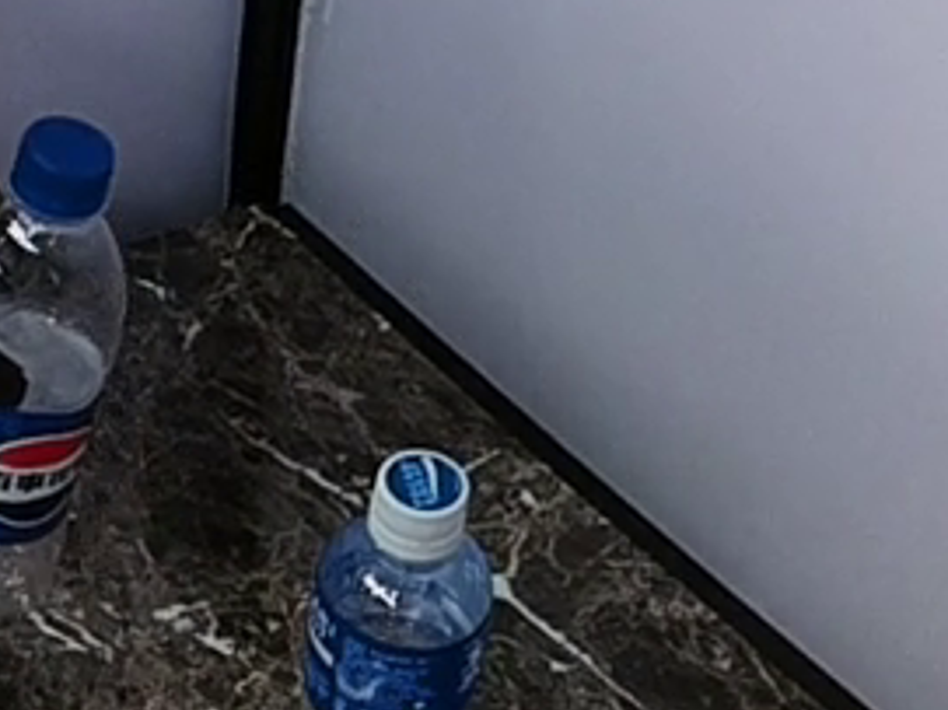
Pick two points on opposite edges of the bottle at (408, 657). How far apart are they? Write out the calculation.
Actual span ≈ 6.0 cm
Edges: (306, 637), (477, 671)
Apparent span = √((477 − 306)² + (671 − 637)²) = 174 px
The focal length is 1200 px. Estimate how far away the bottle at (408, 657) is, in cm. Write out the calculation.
Depth = focal length × actual span ÷ apparent span = 1200 × 6.0 ÷ 174 = 41.4 cm
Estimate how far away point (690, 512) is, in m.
0.667
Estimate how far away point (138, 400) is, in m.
0.662
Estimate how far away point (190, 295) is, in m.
0.746
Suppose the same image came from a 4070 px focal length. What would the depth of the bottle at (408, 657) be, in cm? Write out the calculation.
Depth = focal length × actual span ÷ apparent span = 4070 × 6.0 ÷ 174 = 140.3 cm
